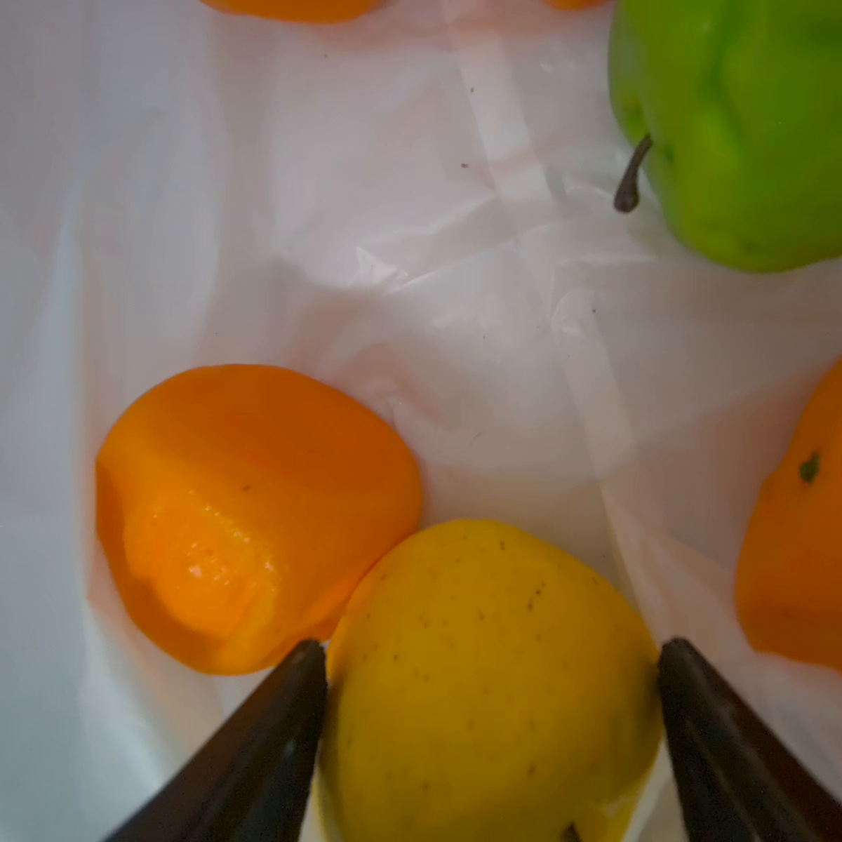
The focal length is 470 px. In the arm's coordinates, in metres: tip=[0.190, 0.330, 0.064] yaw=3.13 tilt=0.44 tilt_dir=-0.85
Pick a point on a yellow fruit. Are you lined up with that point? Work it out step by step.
Yellow fruit: pixel (489, 699)
Going straight down, the gripper lands at: (482, 667)
Gap right in the image ≈ 0.007 m
Gap up in the image ≈ 0.009 m (measured parallel to the ground, though from here the point appears below the landing spot)
Image right, in the arm's axes = (cos(yaw), sin(yaw)) = (cos(3.13), sin(3.13)) = (-1.000, 0.012)
Image up, in the arm's axes = (-sin(yaw), cos(yaw)) = (-0.012, -1.000)
Move = gap right * image right + gap up * image up = 0.007 * (-1.000, 0.012) + 0.009 * (-0.012, -1.000) = (-0.007, -0.009) m
New position = tip + move = (0.190, 0.330) + (-0.007, -0.009) = (0.183, 0.321) m
Distance to move = sqrt((-0.007)^2 + (-0.009)^2) = 0.011 m
Lined up (within 0.02 m)? 0.011 < 0.02, so yes
